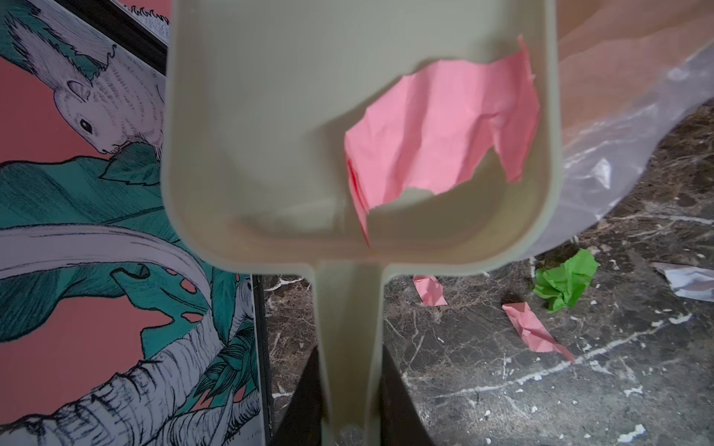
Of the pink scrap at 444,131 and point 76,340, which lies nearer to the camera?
pink scrap at 444,131
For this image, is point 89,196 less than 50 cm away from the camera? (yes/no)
yes
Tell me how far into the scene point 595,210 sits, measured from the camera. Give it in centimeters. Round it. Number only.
13
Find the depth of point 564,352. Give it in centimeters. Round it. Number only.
30
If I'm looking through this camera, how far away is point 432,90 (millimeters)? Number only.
84
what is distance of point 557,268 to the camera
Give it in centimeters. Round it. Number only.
31
